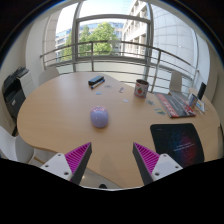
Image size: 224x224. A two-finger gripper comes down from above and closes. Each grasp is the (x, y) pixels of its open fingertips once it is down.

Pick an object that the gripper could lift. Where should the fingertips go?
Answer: [[88, 118], [110, 117]]

